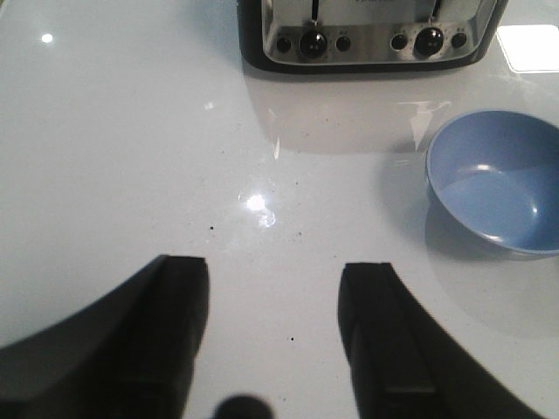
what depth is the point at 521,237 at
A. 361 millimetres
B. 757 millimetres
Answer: A
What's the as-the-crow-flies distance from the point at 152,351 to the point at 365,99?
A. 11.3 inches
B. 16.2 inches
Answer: B
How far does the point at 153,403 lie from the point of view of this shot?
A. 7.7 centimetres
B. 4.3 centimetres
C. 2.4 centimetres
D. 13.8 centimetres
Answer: A
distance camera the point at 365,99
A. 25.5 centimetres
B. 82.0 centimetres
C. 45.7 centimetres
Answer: C
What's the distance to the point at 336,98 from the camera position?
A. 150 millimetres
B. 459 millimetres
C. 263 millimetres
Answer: B
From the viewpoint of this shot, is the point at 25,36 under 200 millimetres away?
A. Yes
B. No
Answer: B
